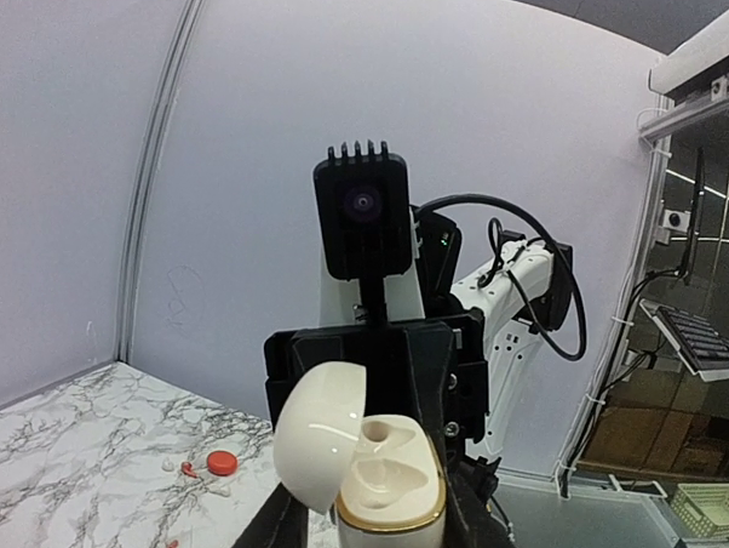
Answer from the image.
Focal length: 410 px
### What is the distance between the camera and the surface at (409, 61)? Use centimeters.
The surface at (409, 61) sits about 69.9 cm away.

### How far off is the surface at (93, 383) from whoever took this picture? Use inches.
Looks like 26.7 in.

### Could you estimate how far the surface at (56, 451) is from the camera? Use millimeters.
The surface at (56, 451) sits about 455 mm away.

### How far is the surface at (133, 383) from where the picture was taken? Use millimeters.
732 mm.

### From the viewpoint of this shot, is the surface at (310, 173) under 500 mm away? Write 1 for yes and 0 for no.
0

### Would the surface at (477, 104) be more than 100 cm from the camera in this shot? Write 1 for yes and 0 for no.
0

